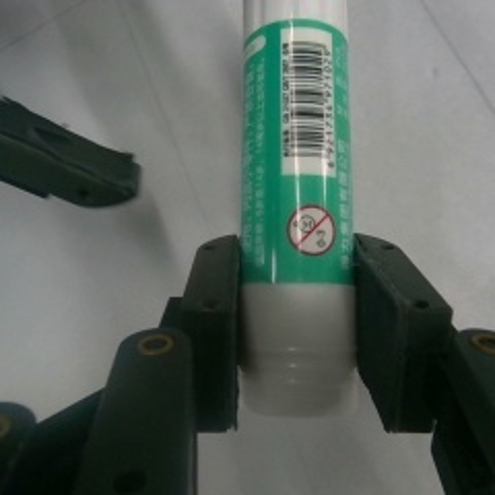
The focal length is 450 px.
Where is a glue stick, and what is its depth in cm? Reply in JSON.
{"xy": [295, 229], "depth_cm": 7.4}
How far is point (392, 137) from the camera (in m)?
0.133
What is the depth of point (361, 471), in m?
0.117
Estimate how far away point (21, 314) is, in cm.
15.0
